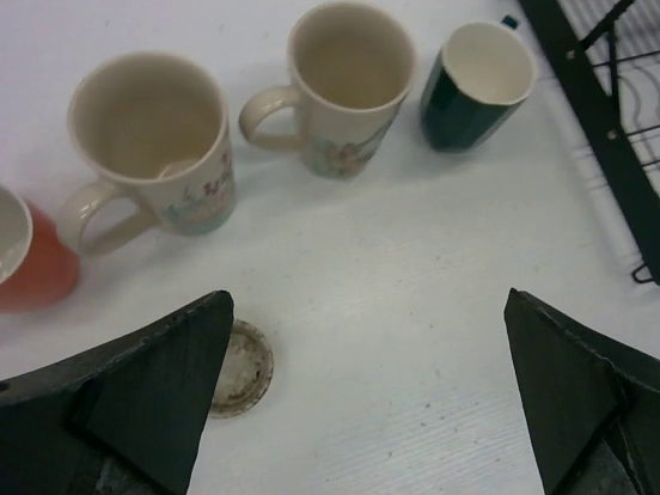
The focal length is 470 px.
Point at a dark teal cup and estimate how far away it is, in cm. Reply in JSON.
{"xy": [482, 77], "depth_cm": 38.7}
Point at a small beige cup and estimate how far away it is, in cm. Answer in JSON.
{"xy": [349, 52], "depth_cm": 36.0}
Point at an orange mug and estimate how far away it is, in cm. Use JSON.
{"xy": [38, 267], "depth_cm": 29.7}
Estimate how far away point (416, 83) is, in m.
0.49
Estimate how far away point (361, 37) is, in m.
0.35
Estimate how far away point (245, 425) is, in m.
0.37
